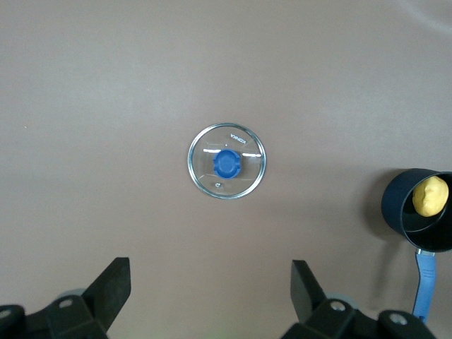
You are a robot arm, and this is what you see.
1. 0.39 metres: is the lid wider than that? Reply YES or NO.
NO.
